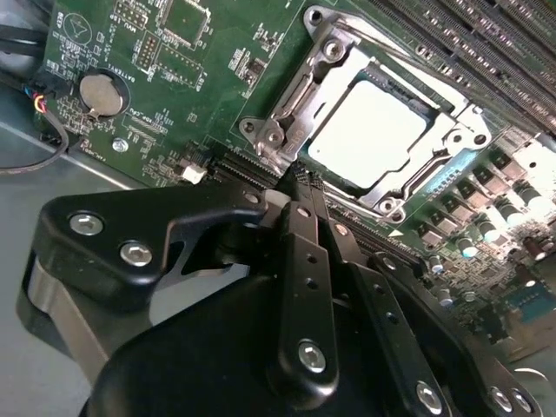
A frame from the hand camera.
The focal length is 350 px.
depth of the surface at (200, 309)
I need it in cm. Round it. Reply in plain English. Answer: The depth of the surface at (200, 309) is 7 centimeters.
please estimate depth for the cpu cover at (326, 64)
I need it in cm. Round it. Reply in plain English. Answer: The cpu cover at (326, 64) lies at roughly 14 centimeters from the camera.
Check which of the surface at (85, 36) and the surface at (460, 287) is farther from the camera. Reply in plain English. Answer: Ranking the surface at (85, 36) and the surface at (460, 287) by depth, the farther comes out as the surface at (460, 287).
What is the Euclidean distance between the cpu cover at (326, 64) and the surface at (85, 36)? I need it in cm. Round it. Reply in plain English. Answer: The straight-line distance between the cpu cover at (326, 64) and the surface at (85, 36) is 11 centimeters.
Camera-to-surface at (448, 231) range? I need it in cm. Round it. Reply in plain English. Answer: Looking through the camera, the surface at (448, 231) is about 18 centimeters away.
